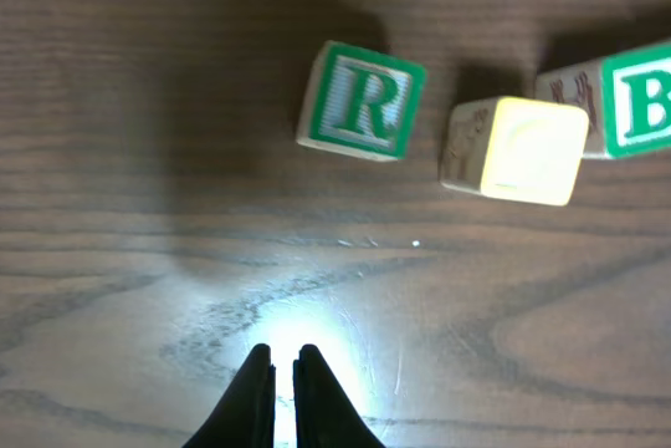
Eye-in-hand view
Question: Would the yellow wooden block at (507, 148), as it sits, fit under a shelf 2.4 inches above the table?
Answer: yep

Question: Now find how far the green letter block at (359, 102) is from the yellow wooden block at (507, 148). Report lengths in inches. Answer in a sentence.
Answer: The actual distance between the yellow wooden block at (507, 148) and the green letter block at (359, 102) is close to 1.9 inches.

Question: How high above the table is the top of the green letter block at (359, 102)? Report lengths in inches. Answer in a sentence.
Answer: The top of the green letter block at (359, 102) is 1.2 inches above the table.

